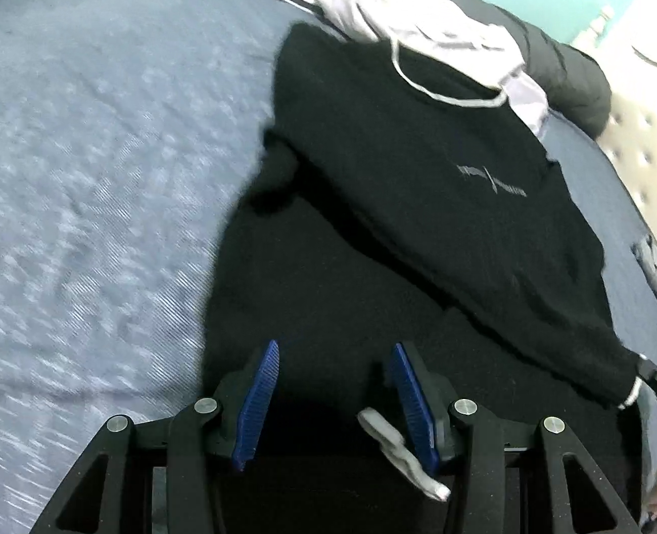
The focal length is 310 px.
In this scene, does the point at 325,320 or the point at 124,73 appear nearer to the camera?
the point at 325,320

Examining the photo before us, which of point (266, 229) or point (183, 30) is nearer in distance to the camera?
point (266, 229)

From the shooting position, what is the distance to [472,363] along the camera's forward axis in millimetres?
164

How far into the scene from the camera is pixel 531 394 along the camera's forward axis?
0.168 metres

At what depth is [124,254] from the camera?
0.130 metres

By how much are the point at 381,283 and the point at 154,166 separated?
0.484ft

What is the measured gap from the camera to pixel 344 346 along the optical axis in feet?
0.480

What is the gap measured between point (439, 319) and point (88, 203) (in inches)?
8.23

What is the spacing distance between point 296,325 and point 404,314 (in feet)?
0.198

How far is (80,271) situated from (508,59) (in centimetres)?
60.8

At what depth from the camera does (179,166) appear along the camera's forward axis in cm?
16.1

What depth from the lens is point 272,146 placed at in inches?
6.79

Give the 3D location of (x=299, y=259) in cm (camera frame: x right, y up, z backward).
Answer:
(-1.5, 0.4, -16.0)

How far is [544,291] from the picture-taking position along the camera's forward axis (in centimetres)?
19.9

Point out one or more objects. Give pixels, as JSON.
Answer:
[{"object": "bed cover", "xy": [56, 202]}]

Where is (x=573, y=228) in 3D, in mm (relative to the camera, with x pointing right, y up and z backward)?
(296, 45, -289)

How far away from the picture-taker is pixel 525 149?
12.49 inches

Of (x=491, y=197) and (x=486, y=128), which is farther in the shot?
(x=486, y=128)
